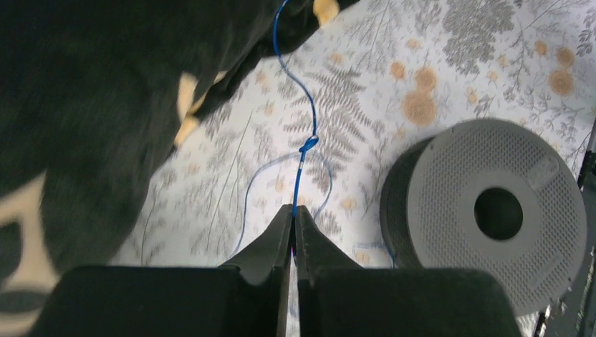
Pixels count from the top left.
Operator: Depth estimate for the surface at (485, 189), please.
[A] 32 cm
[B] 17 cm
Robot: [A]
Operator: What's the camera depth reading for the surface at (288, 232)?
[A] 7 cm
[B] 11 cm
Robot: [B]
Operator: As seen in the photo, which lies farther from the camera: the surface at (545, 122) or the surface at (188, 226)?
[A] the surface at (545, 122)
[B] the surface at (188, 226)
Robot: [A]
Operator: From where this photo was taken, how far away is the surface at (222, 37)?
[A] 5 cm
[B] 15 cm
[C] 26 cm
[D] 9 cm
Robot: [C]
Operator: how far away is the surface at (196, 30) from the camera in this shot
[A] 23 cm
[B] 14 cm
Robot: [A]
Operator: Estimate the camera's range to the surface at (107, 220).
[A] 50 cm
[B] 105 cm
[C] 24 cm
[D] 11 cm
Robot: [C]
